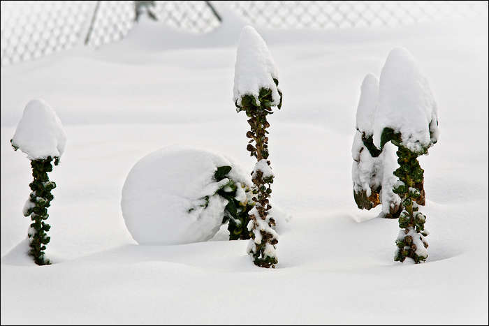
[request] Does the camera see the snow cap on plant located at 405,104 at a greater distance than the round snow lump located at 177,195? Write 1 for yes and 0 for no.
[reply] 0
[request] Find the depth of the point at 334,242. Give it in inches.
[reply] ~70.0 inches.
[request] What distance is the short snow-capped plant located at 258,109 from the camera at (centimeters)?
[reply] ~161.2 centimeters.
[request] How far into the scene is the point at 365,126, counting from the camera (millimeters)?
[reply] ~1811 millimeters.
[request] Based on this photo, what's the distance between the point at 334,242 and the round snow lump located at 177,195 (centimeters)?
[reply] ~45.0 centimeters.
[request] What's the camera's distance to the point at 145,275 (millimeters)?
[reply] ~1591 millimeters.
